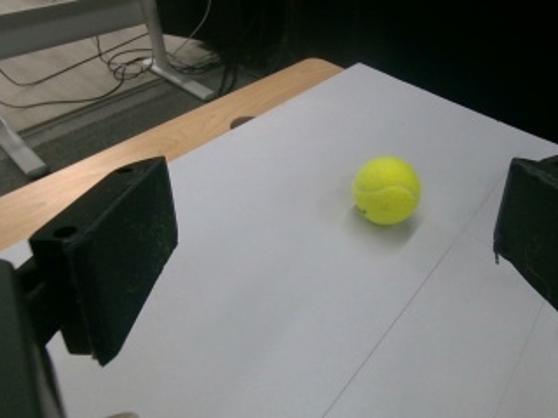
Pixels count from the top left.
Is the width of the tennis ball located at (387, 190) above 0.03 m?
Yes.
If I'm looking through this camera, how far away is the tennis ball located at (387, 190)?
I'd say 348 mm.
